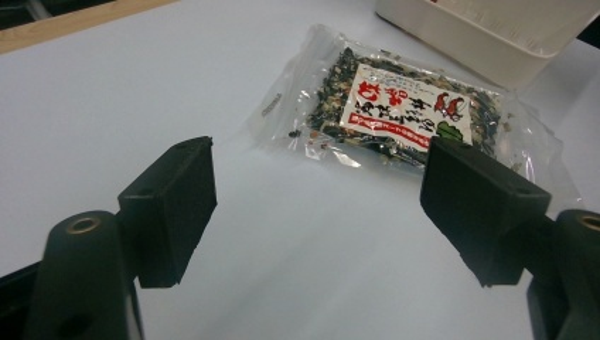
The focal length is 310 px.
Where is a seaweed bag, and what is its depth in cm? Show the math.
Pixel: (357, 105)
Opposite edges: (277, 80), (562, 164)
Apparent size = √((562 - 277)² + (164 - 80)²) = 297 px
Real size ≈ 29.2 cm
Depth = focal length · real size / apparent size = 310 · 29.2 / 297 = 30.5 cm
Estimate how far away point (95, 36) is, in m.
0.322
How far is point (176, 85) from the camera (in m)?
0.295
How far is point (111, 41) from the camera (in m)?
0.320
